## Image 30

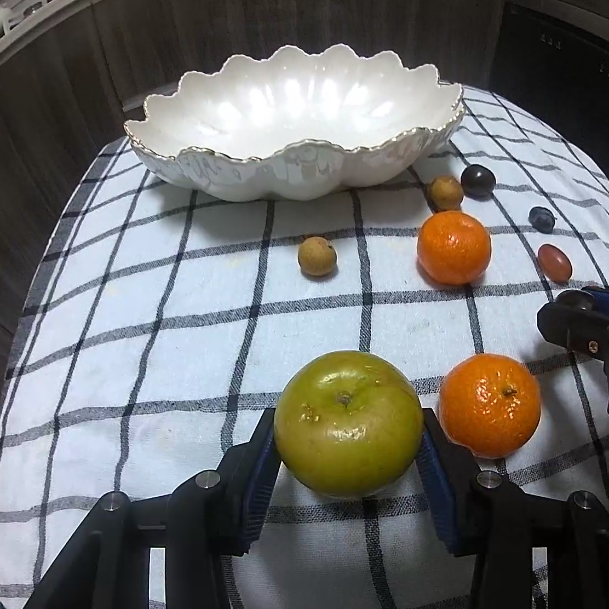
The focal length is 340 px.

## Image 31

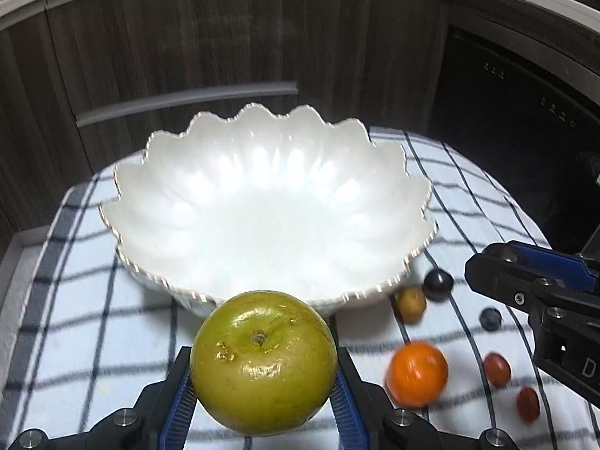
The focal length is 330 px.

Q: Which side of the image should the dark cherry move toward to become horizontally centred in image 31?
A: Left.
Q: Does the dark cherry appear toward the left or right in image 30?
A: Right.
